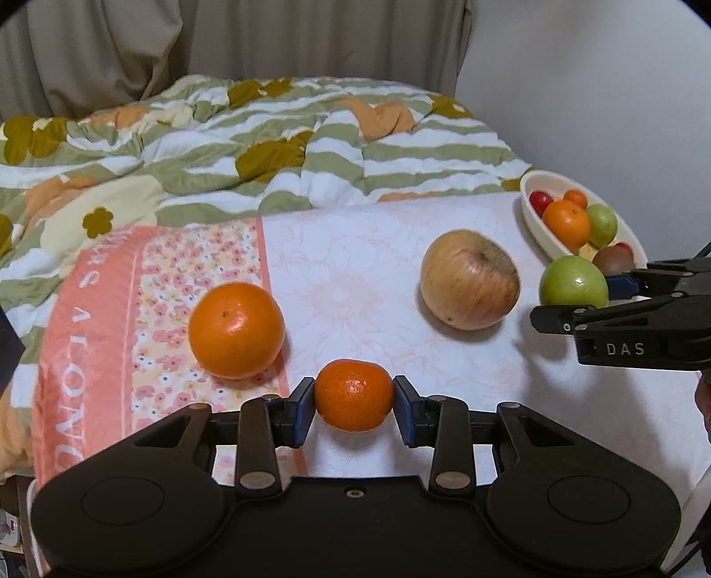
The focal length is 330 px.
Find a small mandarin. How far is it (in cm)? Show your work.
Position in the image: (354, 395)
Edges: (348, 431), (358, 360)
Apparent size = √((358 − 348)² + (431 − 360)²) = 72 px
True size ≈ 3.1 cm
Depth = focal length × true size ÷ apparent size = 330 × 3.1 ÷ 72 = 14.2 cm
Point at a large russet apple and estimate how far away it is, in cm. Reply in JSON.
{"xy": [470, 279], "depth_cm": 19.5}
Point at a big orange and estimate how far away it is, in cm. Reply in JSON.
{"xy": [237, 330], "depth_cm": 17.0}
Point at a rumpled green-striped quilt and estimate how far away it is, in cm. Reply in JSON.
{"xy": [267, 147], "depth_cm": 63.3}
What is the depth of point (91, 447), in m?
0.150
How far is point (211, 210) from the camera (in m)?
0.533
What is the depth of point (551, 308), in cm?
18.4
